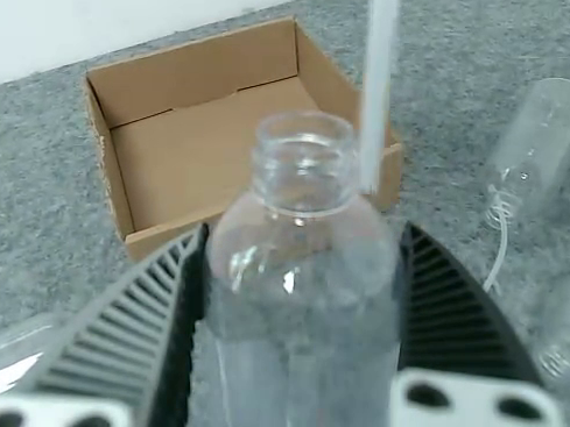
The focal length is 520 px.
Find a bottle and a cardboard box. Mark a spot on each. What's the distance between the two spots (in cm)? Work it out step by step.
Bottle: at (303, 313), depth ≈ 10.4 cm
Cardboard box: at (176, 113), depth ≈ 49.0 cm
Gap across the image ≈ 11.9 cm
Depth gap = 49.0 − 10.4 = 38.6 cm
Total distance = √(gap across the image² + depth gap²) = √(11.9² + 38.6²) = 40.4 cm
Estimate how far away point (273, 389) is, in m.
0.114
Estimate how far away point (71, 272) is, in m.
0.376
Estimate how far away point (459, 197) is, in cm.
39.6
